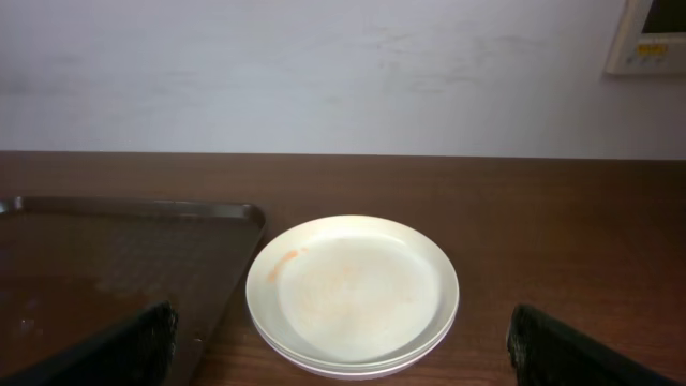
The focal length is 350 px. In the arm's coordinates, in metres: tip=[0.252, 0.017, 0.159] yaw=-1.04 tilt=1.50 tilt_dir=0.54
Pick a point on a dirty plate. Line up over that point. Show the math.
Dirty plate: at (354, 293)
Spot straight below the gripper: below the image
Offset right in the image: about 0.006 m
Offset up in the image: about 0.173 m
Image right, in the arm's axes = (cos(yaw), sin(yaw)) = (cos(-1.04), sin(-1.04)) = (0.506, -0.862)
Image up, in the arm's axes = (-sin(yaw), cos(yaw)) = (0.862, 0.506)
Move = offset right * image right + offset up * image up = 0.006 * (0.506, -0.862) + 0.173 * (0.862, 0.506) = (0.152, 0.082) m
Target = tip + move = (0.252, 0.017) + (0.152, 0.082) = (0.404, 0.099) m
Length of the move = sqrt(0.152^2 + 0.082^2) = 0.173 m
Lined up before the move (within 0.02 m)? 0.173 >= 0.02, so no
